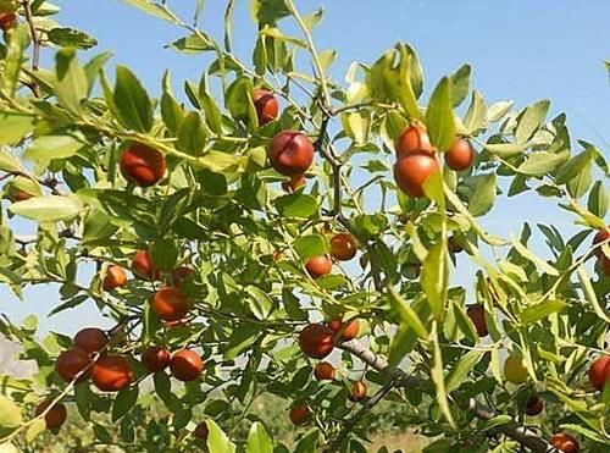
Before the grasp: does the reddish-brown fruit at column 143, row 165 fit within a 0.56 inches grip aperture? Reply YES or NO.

NO

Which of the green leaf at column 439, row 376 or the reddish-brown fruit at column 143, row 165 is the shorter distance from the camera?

Closer: the green leaf

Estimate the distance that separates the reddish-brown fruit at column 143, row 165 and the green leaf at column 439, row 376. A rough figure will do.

approx 0.25 metres

